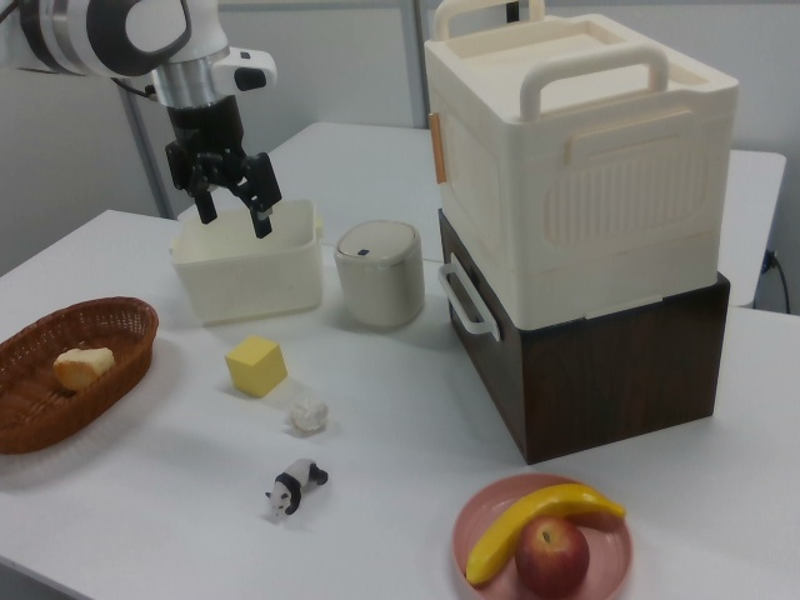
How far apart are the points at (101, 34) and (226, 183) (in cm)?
22.9
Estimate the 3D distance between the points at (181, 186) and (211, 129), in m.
0.13
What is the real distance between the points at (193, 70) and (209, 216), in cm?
21.6
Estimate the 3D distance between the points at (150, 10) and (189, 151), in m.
0.18
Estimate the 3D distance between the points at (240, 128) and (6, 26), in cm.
24.4
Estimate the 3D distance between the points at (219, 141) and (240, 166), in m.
0.04
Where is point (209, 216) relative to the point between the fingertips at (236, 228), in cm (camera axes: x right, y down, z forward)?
-3.8, -1.6, 1.7
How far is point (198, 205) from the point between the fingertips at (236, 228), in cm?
5.5
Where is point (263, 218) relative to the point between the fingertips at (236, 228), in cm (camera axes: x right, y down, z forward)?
4.1, -0.7, -4.8
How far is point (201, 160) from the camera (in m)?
0.87
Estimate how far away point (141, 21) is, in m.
0.68
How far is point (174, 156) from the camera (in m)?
0.90
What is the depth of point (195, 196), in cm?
92.0
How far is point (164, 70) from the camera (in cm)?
77.3
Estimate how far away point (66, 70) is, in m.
0.72
